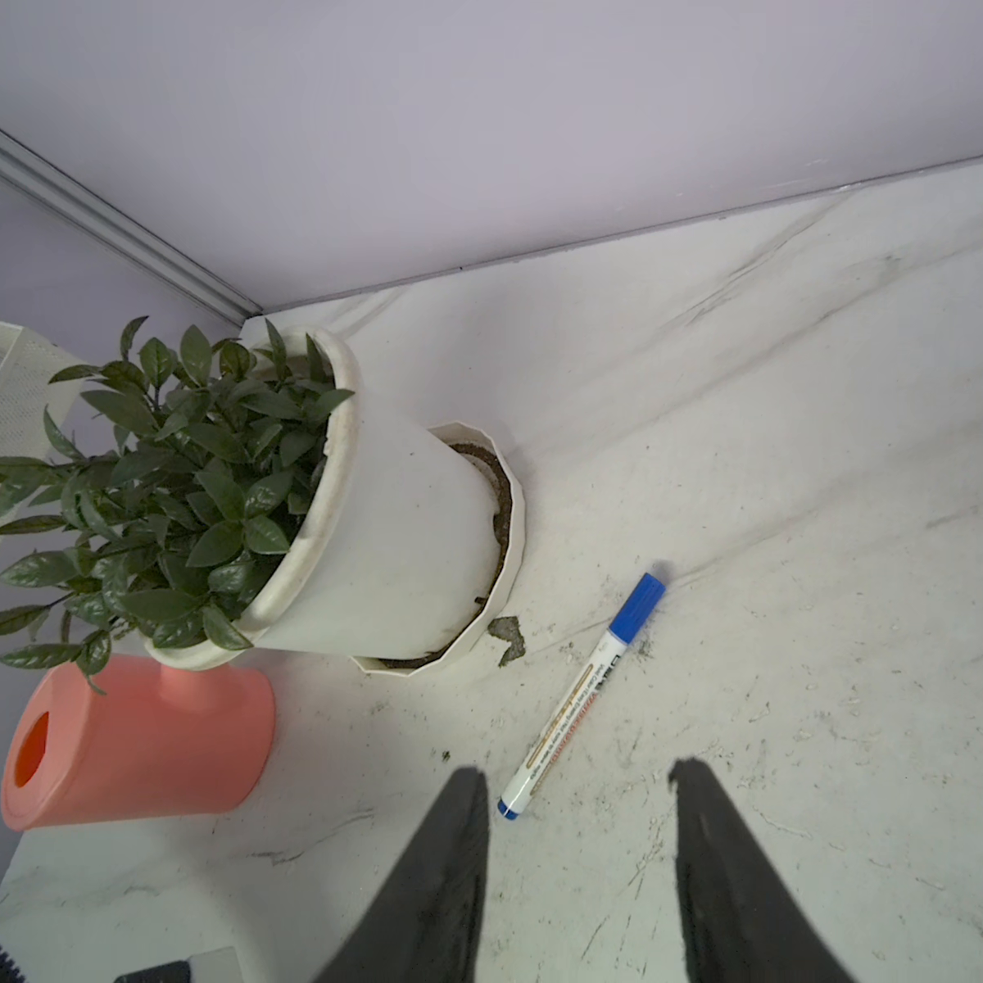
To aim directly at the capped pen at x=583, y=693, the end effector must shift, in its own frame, down.
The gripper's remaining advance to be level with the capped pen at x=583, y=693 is 5.6 inches.
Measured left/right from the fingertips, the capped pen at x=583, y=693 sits 0.3 inches right.
